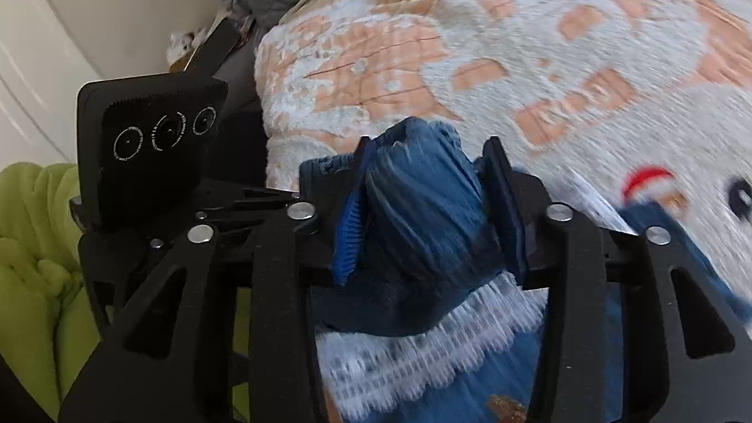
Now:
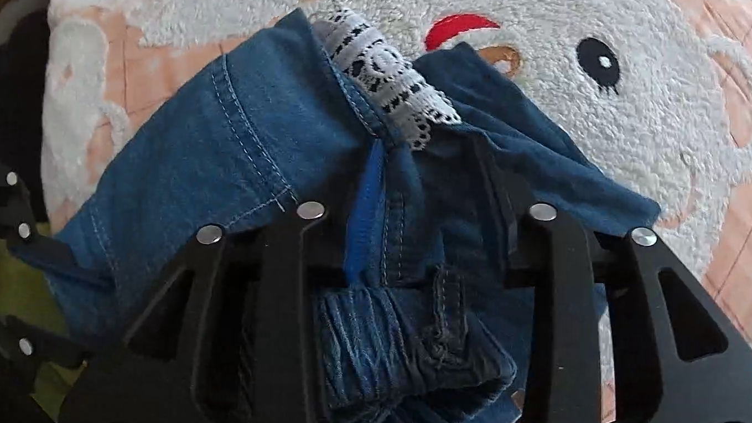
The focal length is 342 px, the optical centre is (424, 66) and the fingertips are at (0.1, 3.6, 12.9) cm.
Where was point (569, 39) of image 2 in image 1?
[722, 182]
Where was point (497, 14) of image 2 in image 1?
[674, 166]
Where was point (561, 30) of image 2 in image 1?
[717, 174]
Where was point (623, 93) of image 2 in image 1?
out of view
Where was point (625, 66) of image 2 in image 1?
out of view
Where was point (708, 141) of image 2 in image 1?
out of view
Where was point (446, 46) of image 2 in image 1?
[639, 198]
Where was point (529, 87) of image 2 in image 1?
[690, 226]
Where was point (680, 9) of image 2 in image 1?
out of view
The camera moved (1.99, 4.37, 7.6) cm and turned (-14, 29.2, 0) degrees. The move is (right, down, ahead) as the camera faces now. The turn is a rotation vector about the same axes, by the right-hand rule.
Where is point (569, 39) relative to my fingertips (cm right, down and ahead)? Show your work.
Match in image 1: (722, 182)
Lens distortion: too large to triangulate
Depth by eye ≈ 17.5 cm
Right of the camera ≈ 8.0 cm
Down from the camera ≈ -1.5 cm
Offset = (right, down, depth) - fingertips = (8.0, -1.5, 17.5) - (0.1, 3.6, 12.9) = (7.9, -5.1, 4.6) cm
Between the fingers? no
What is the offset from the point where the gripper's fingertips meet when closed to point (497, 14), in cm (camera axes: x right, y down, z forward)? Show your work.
Match in image 1: (674, 166)
Lens distortion: too large to triangulate
Depth by eye ≈ 18.5 cm
Right of the camera ≈ 4.1 cm
Down from the camera ≈ -2.9 cm
Offset = (right, down, depth) - fingertips = (4.1, -2.9, 18.5) - (0.1, 3.6, 12.9) = (4.0, -6.5, 5.6) cm
Between the fingers? no
